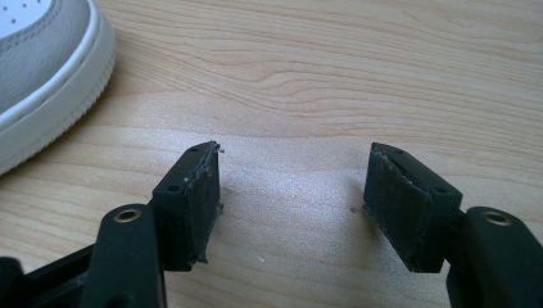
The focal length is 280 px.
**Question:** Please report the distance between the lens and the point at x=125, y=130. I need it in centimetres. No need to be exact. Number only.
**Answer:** 12

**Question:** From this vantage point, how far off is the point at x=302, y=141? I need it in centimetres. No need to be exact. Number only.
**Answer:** 12

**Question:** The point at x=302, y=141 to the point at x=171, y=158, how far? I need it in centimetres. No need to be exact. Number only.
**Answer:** 6

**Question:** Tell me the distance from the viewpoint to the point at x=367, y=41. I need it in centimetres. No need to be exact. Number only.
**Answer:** 15

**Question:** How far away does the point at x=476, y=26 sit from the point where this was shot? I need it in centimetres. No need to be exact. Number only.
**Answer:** 16

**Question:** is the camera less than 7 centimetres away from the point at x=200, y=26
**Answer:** no

